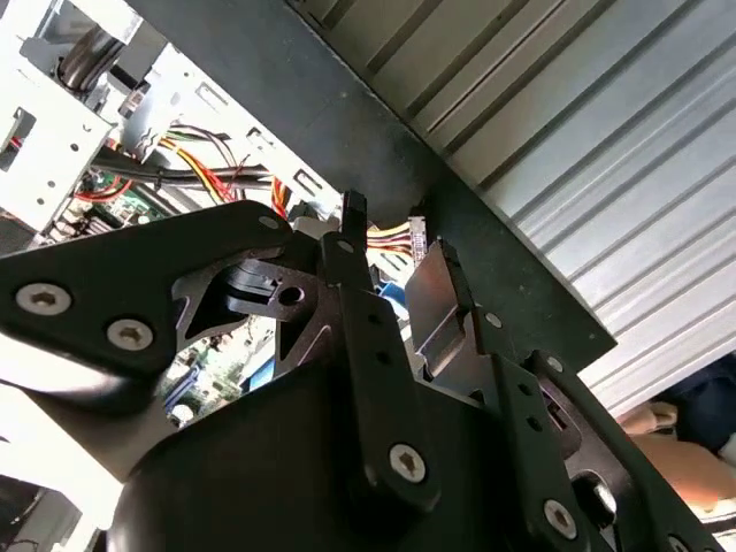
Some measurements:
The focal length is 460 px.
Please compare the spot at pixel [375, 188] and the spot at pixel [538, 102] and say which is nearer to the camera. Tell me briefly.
Should be the spot at pixel [375, 188].
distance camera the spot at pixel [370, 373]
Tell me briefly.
Estimated at 7.7 centimeters.
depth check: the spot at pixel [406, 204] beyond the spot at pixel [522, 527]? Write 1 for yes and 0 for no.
1
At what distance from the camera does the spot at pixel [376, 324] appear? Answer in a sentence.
I'd say 8.9 centimeters.
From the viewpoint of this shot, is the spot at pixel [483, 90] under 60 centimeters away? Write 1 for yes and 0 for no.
1
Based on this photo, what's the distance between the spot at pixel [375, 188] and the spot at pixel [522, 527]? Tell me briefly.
Around 12.5 centimeters.
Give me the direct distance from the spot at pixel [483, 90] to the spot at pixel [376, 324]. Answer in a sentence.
My estimate is 27.8 centimeters.
